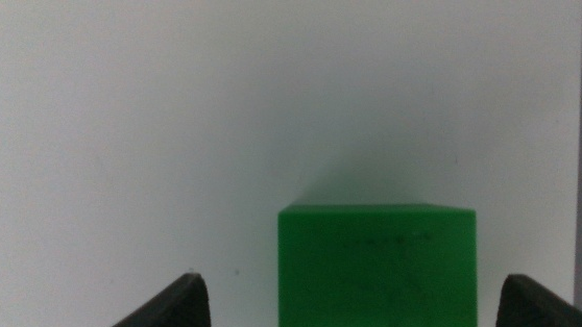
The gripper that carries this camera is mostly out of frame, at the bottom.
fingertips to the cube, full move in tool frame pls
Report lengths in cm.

0.6 cm right, 0.6 cm up and 0.2 cm forward from the fingertips.

